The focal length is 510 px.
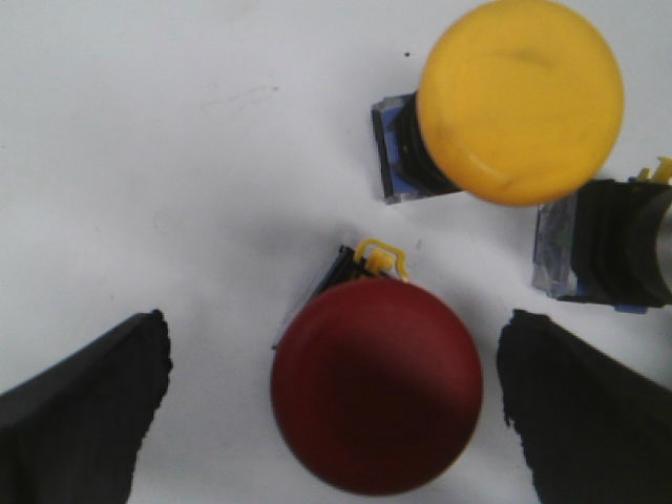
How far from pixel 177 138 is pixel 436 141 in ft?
0.320

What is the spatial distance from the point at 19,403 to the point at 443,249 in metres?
0.128

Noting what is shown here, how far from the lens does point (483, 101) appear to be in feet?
0.309

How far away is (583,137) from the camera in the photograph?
9.5cm

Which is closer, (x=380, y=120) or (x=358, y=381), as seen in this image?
(x=358, y=381)

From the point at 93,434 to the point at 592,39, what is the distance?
0.357 feet

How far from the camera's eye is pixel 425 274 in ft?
0.557

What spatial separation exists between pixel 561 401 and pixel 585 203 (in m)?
0.075

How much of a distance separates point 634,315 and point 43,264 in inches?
7.61

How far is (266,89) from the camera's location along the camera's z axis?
16.6 centimetres

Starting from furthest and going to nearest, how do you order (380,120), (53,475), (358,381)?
(380,120), (358,381), (53,475)

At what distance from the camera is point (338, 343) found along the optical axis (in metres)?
0.092

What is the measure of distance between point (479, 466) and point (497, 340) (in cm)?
4.2

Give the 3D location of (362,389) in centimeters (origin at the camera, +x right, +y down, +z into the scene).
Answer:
(0.5, 2.9, 9.2)

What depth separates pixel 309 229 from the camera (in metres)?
0.167

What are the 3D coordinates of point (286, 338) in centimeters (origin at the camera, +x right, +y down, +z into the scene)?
(-0.9, 2.0, 9.4)

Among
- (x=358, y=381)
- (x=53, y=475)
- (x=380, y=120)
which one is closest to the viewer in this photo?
(x=53, y=475)

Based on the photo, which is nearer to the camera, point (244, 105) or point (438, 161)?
point (438, 161)

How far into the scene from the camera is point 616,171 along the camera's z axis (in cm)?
17.6

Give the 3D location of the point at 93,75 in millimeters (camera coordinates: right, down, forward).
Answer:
(-76, -48, 163)

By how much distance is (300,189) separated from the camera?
16.7cm

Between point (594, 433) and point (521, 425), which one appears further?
point (521, 425)

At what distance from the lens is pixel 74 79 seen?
162mm
